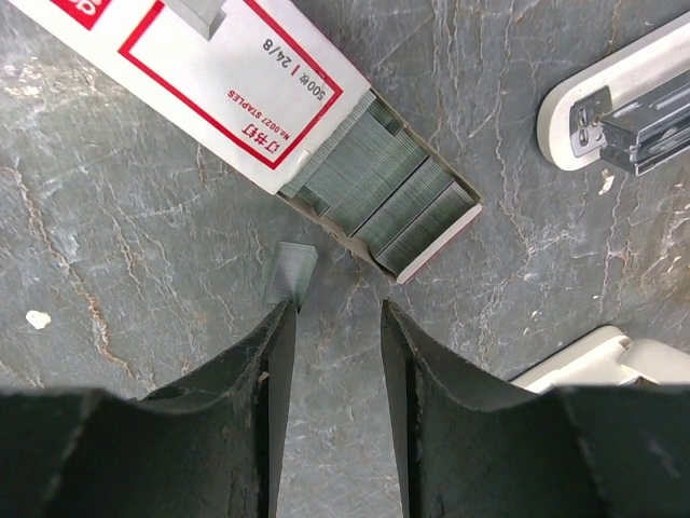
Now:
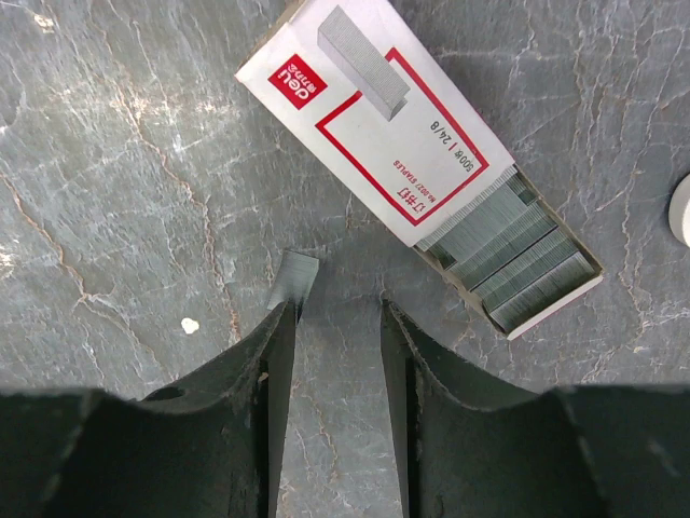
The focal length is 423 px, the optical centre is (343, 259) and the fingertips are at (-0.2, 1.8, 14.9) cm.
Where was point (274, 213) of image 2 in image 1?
[110, 173]
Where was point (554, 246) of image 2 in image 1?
[432, 179]
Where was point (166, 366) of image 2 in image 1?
[21, 371]
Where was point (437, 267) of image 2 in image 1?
[310, 214]
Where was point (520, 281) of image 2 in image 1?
[401, 219]
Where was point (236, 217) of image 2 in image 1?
[62, 182]
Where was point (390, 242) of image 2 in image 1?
[255, 193]
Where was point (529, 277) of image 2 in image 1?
[411, 215]
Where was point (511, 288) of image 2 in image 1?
[394, 228]
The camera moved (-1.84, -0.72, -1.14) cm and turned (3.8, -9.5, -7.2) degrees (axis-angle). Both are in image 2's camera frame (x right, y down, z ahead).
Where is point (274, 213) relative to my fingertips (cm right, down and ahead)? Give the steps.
In image 1: (110, 173)
Lens distortion: small
Without the rotation = (110, 173) rotated by (-3.8, 9.5, 7.2) degrees = (206, 185)
Parallax in x = 206 − 274 = -68 px
Pixels from centre = 206 − 343 = -137 px
Depth = (focal length × move right − pixels from centre × move ahead) ÷ parallax = (423 × (-1.84) − (-137) × (-1.14)) ÷ (-68) = (-778.32 − 156.18) ÷ (-68) = -934.5 ÷ (-68) = 13.7 cm
Right of the camera = (x − centre x) × depth ÷ focal length = (274 − 343) × 13.7 ÷ 423 = -2.2 cm
Down from the camera = (y − centre y) × depth ÷ focal length = (213 − 259) × 13.7 ÷ 423 = -1.5 cm
Offset = (right, down, depth) − fingertips = (-2.2, -1.5, 13.7) − (-0.2, 1.8, 14.9) = (-2.0, -3.3, -1.2) cm
If I closed now, would that point be between the fingertips? no
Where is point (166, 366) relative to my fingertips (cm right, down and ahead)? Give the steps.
In image 1: (21, 371)
Lens distortion: small
Without the rotation = (21, 371) rotated by (-3.8, 9.5, 7.2) degrees = (105, 354)
Parallax in x = 105 − 166 = -61 px
Pixels from centre = 105 − 343 = -238 px
Depth = (focal length × move right − pixels from centre × move ahead) ÷ parallax = (423 × (-1.84) − (-238) × (-1.14)) ÷ (-61) = (-778.32 − 271.32) ÷ (-61) = -1049.64 ÷ (-61) = 17.2 cm
Right of the camera = (x − centre x) × depth ÷ focal length = (166 − 343) × 17.2 ÷ 423 = -7.2 cm
Down from the camera = (y − centre y) × depth ÷ focal length = (366 − 259) × 17.2 ÷ 423 = 4.4 cm
Offset = (right, down, depth) − fingertips = (-7.2, 4.4, 17.2) − (-0.2, 1.8, 14.9) = (-7.0, 2.6, 2.3) cm
If I closed now, would that point be between the fingertips? no
